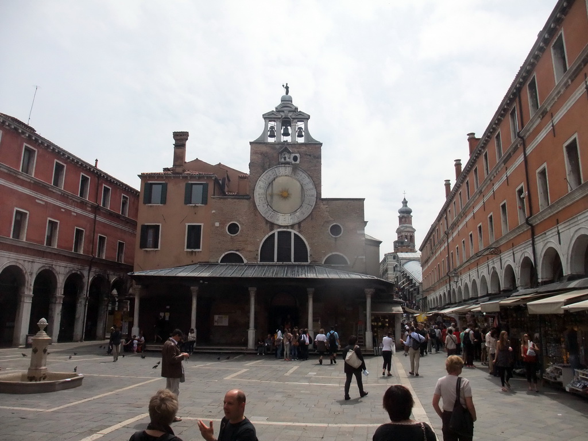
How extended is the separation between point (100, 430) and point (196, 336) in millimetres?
16532

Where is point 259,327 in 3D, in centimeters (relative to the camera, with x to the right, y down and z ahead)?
(-197, 605, 2623)

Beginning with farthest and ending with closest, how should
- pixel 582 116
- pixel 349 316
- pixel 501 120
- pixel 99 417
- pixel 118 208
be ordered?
pixel 118 208 > pixel 349 316 > pixel 501 120 > pixel 582 116 > pixel 99 417

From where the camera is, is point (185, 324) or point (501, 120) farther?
point (185, 324)

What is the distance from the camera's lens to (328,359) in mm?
21750

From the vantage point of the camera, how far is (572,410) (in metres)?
9.55

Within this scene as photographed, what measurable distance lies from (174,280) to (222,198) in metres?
6.90

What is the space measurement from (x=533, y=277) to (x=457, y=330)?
16.8ft

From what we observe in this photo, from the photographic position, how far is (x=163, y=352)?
8789 millimetres

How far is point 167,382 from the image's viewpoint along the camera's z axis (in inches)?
346

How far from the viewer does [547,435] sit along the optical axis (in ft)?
25.0

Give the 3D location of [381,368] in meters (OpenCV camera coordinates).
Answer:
(3.33, 5.64, 17.53)

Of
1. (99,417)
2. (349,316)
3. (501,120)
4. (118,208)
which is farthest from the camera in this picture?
(118,208)

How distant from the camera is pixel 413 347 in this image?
49.6 ft

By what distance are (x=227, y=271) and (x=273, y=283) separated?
2908 mm

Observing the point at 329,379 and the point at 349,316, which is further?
the point at 349,316

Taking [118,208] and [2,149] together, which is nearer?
[2,149]

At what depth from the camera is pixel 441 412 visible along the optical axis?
5.69 meters

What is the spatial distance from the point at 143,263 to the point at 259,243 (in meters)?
7.35

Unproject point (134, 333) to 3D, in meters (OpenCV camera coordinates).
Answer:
(-8.17, 5.79, 23.58)

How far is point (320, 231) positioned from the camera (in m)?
28.5

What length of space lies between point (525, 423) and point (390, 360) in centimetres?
699

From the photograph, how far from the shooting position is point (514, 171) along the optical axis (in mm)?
19109
